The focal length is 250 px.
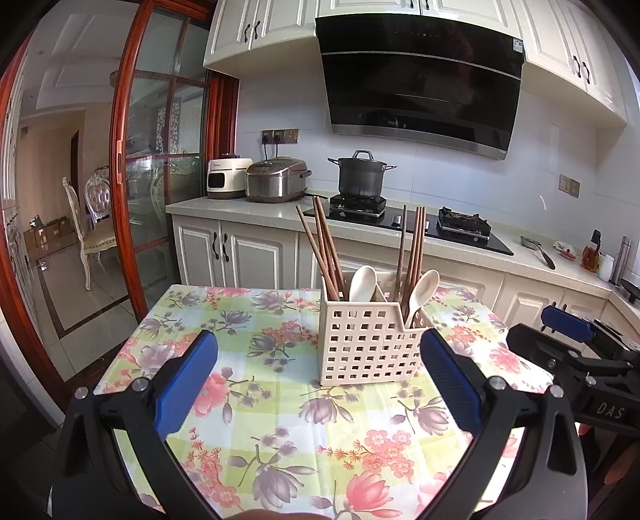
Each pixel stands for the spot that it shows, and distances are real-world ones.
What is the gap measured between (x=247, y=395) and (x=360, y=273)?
0.752ft

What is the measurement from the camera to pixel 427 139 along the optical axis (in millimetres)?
997

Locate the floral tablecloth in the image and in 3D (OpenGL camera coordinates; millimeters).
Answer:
(280, 420), at (-48, -198, -263)

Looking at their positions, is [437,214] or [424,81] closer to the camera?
[424,81]

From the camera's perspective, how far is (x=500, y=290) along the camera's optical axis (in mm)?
665

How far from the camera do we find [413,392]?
31.0 cm

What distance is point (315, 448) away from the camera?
229 millimetres

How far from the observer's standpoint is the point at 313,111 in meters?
1.231

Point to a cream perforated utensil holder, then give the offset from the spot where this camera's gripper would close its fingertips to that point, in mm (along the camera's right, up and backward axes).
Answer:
(368, 344), offset (61, -65, -158)

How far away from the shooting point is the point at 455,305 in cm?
54.5

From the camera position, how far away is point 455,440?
8.76 inches

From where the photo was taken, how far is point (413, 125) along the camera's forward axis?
96.9cm

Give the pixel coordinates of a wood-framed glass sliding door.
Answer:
(160, 160)

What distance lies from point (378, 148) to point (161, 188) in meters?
1.258

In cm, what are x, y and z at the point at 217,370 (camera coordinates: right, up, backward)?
(-15.3, -16.3, -32.8)

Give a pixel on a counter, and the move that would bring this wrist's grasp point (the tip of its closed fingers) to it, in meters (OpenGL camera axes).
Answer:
[240, 210], offset (-0.323, 0.252, -0.840)

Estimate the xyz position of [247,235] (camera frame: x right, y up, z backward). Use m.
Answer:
(-0.289, 0.112, -0.971)

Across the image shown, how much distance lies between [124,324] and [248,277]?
1239 millimetres

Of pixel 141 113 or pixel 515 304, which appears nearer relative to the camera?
pixel 515 304

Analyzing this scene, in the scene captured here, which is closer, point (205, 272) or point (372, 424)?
point (372, 424)

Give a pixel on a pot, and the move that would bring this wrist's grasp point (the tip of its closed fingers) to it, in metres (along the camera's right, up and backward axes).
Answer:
(362,176), offset (0.174, 0.381, -0.804)

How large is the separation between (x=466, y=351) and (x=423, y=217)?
0.883 feet
